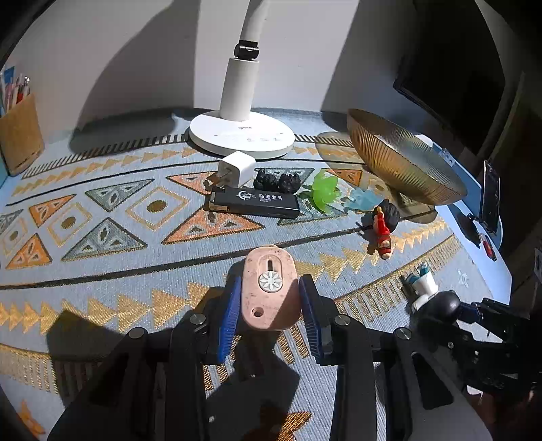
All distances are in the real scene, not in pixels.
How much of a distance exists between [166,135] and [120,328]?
258mm

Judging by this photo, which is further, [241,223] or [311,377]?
[241,223]

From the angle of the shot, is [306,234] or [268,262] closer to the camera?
[268,262]

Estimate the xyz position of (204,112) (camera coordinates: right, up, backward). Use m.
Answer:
(-0.115, 0.203, -0.321)

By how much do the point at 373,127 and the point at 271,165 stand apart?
0.286 metres

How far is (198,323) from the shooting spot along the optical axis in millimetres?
75

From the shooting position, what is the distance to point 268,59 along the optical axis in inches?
11.10

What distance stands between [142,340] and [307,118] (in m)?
0.452

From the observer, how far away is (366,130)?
0.238m

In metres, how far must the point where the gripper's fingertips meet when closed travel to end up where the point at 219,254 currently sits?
0.044

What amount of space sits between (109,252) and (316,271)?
166mm

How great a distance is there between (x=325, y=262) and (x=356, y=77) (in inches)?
17.22

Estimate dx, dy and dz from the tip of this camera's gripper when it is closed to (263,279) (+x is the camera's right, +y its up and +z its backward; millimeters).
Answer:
(-3, 5, 13)

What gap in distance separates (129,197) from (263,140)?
0.178 m

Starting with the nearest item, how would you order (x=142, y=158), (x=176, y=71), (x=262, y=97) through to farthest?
(x=142, y=158)
(x=176, y=71)
(x=262, y=97)

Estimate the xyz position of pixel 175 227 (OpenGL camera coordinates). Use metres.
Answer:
(-0.076, -0.001, -0.157)

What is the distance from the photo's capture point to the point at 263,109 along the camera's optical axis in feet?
1.183

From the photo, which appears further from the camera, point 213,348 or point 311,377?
point 311,377

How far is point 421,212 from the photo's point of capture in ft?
0.894

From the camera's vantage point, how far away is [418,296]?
0.157 metres

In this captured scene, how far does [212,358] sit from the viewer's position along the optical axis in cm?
6.2

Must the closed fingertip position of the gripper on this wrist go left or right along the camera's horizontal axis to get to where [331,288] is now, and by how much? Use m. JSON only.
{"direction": "right", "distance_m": 0.049}

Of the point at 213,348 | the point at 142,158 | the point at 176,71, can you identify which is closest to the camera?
the point at 213,348

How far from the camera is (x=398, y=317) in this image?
0.465ft

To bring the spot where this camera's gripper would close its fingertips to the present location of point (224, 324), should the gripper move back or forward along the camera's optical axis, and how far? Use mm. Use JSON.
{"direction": "back", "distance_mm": 54}

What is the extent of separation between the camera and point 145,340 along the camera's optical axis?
62 mm

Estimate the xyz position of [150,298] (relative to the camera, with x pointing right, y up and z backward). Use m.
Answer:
(-0.078, -0.047, -0.115)
